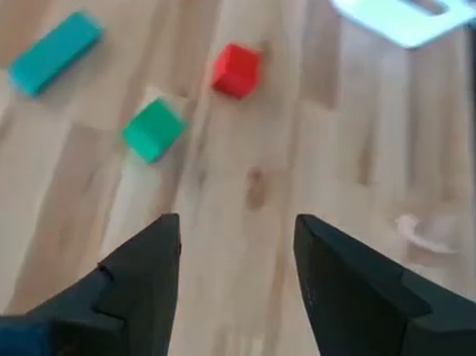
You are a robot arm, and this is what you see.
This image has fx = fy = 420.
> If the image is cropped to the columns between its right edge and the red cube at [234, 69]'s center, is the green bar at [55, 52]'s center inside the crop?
No.
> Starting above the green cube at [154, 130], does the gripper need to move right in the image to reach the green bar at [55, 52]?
No.
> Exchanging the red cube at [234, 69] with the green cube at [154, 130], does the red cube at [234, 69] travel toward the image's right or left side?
Left.
